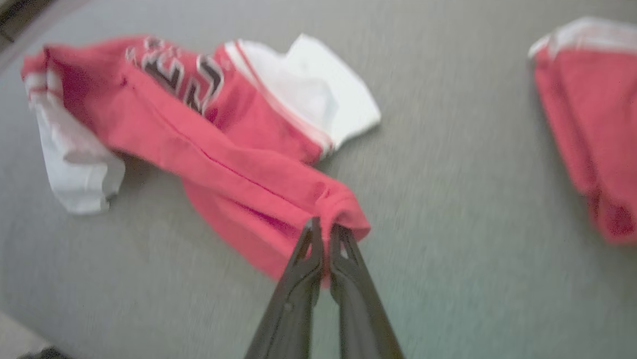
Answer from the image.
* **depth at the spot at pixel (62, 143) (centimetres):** 20.4
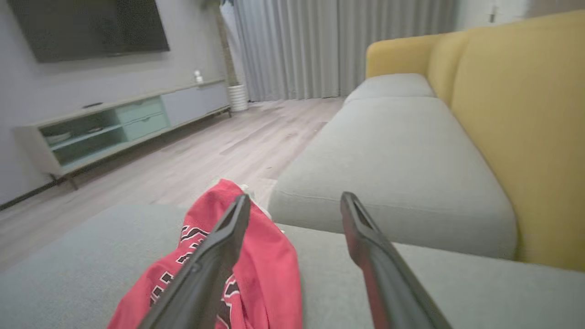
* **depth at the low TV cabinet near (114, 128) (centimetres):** 182.5
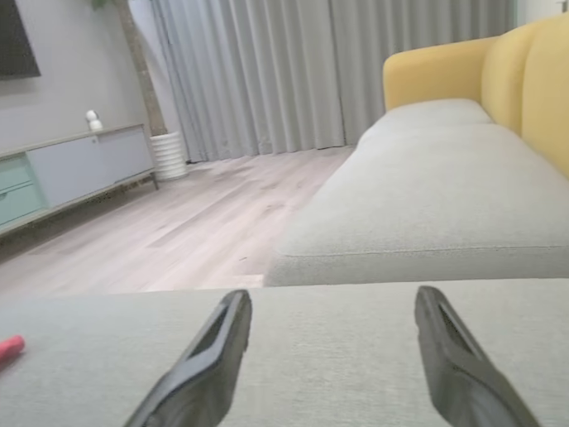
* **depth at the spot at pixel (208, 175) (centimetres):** 363.7
